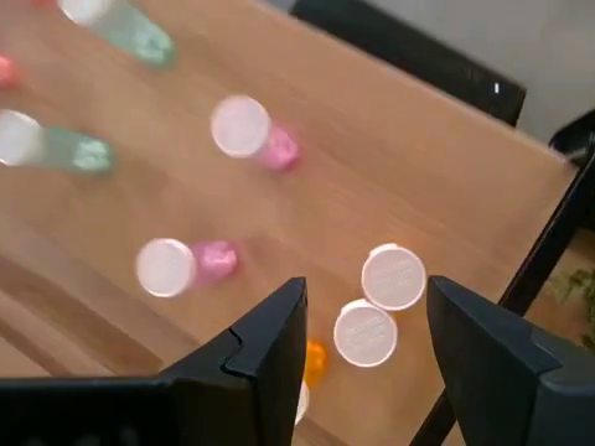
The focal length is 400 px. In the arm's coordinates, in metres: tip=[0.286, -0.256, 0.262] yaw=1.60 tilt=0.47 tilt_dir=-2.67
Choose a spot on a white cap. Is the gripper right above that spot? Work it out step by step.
White cap: at (394, 273)
Going straight down, the gripper lands at: (390, 277)
Gap right in the image ~ 0.002 m
Gap up in the image ~ 0.002 m
Image right, in the arm's axes = (cos(yaw), sin(yaw)) = (cos(1.60), sin(1.60)) = (-0.029, 1.000)
Image up, in the arm's axes = (-sin(yaw), cos(yaw)) = (-1.000, -0.029)
Move = gap right * image right + gap up * image up = 0.002 * (-0.029, 1.000) + 0.002 * (-1.000, -0.029) = (-0.002, 0.002) m
New position = tip + move = (0.286, -0.256) + (-0.002, 0.002) = (0.284, -0.254) m
Distance to move = sqrt((-0.002)**2 + 0.002**2) = 0.003 m
Lined up (within 0.02 m)? 0.003 < 0.02, so yes
